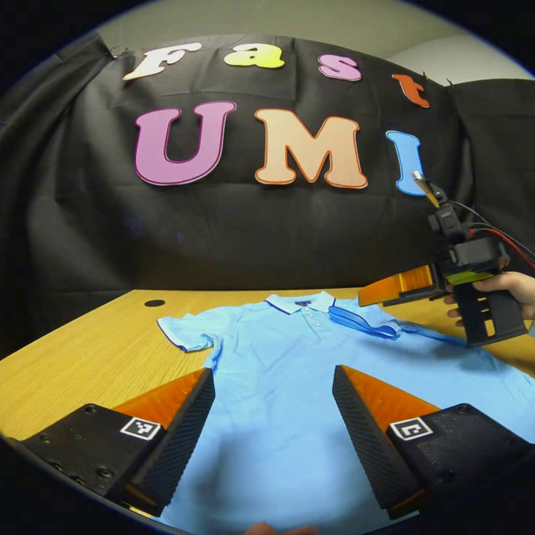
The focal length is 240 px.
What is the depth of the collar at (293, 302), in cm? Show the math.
True span ≈ 15.2 cm
Edges: (270, 304), (335, 301)
Apparent span = √((335 - 270)² + (304 - 301)²) = 65 px
Distance from the camera = focal length × true span / apparent span = 240 × 15.2 / 65 = 56.1 cm
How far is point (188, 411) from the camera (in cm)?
9.1
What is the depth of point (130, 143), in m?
0.512
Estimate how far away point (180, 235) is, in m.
0.607
